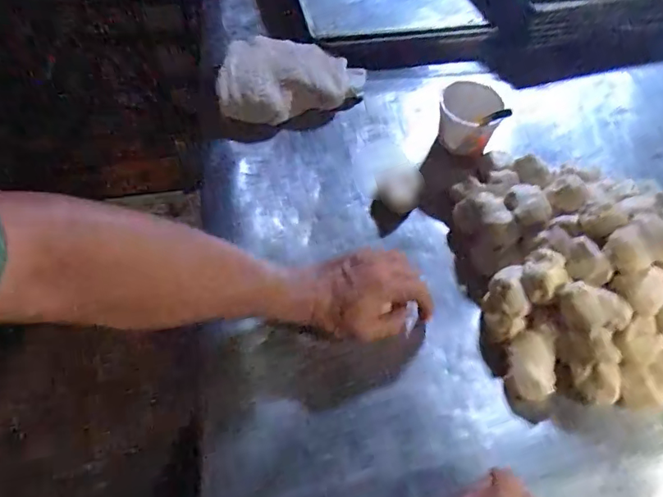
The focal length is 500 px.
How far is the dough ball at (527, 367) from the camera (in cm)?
51.4
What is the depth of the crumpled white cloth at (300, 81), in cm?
76.2
